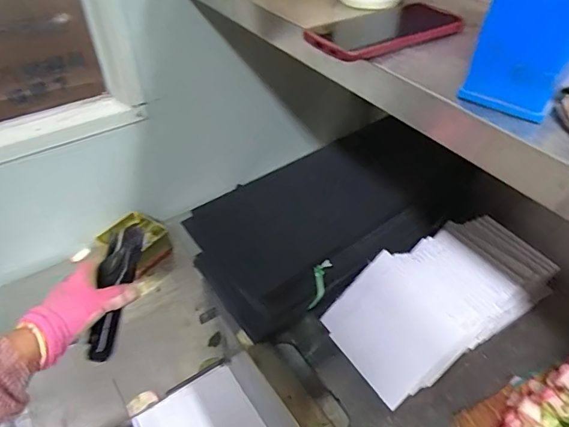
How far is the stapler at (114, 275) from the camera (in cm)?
55.9
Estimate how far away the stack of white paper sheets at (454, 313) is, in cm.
75.9
